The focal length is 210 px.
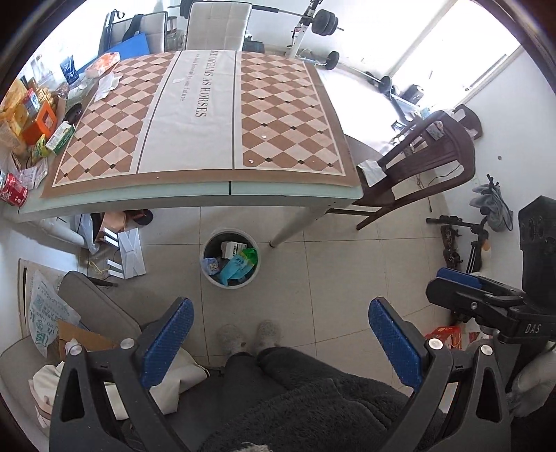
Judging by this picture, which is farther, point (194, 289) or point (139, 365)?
point (194, 289)

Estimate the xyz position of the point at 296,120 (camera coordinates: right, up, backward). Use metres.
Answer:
(0.046, 0.331, -0.545)

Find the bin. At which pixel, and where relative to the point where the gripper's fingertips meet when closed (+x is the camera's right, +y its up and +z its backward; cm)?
[230,258], offset (-20.8, -5.7, -74.1)

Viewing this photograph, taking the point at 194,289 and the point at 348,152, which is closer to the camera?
the point at 348,152

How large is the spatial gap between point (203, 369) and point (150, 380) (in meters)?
0.878

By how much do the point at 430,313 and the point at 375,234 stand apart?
88.4 cm

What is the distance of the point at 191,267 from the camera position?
102.8cm

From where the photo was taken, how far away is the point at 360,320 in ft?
3.928

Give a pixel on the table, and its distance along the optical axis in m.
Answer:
(194,189), 0.412 m

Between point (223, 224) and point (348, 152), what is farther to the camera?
point (223, 224)

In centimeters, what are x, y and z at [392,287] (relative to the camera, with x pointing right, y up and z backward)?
(79.7, -36.4, -133.7)

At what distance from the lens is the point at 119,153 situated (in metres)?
0.375

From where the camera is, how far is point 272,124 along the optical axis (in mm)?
516

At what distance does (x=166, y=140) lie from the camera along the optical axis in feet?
1.375

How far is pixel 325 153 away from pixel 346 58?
270.4 centimetres

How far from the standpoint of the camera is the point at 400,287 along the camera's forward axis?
53.64 inches

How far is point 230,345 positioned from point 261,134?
3.004 feet

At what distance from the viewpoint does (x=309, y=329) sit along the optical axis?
43.29 inches

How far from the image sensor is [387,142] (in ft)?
6.174
